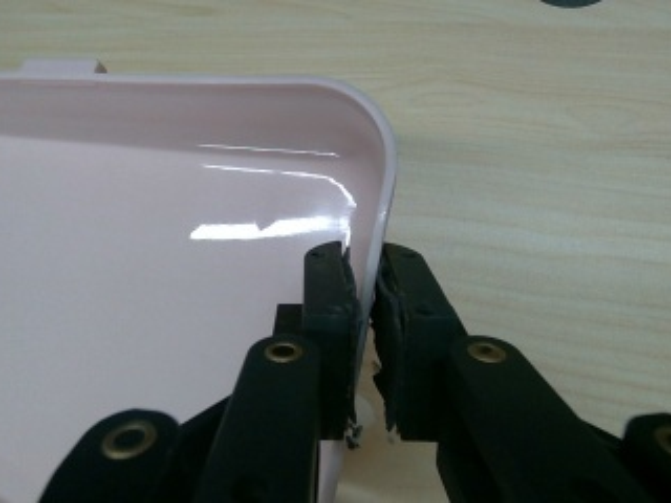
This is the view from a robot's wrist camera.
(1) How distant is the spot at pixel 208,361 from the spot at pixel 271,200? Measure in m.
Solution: 0.064 metres
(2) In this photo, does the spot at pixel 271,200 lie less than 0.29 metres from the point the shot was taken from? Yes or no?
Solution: yes
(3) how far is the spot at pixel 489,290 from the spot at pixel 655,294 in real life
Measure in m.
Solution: 0.065 metres
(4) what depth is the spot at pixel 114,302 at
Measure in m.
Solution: 0.176 metres
